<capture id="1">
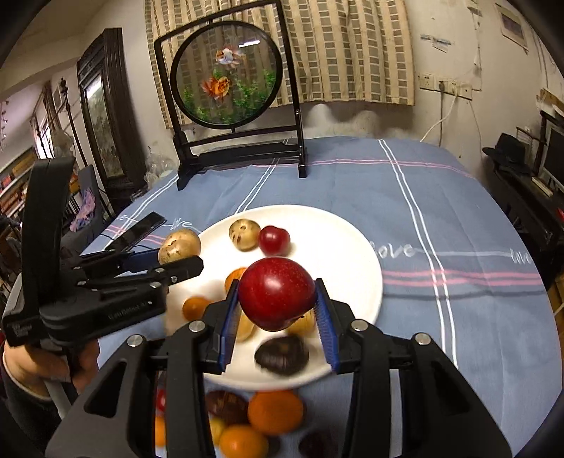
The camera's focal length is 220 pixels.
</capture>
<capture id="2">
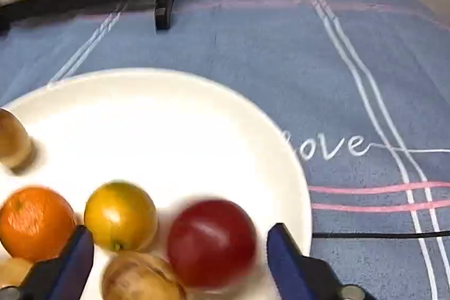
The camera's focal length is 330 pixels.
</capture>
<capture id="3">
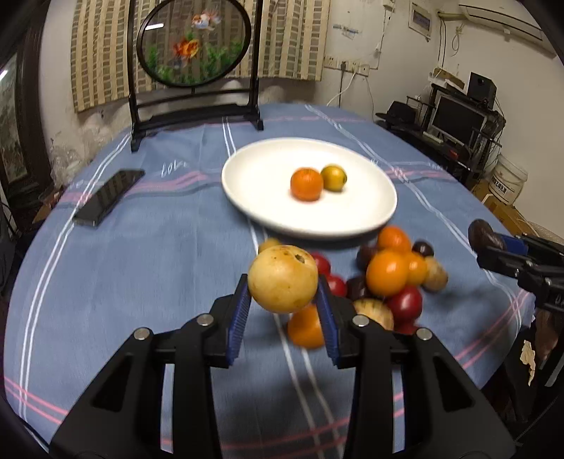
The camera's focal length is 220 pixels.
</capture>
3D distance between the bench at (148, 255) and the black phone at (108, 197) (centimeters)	16.3
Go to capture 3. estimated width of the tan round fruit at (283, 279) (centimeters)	3.5
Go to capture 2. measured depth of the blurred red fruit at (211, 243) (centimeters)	11.9
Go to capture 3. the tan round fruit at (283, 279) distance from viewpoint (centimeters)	9.6
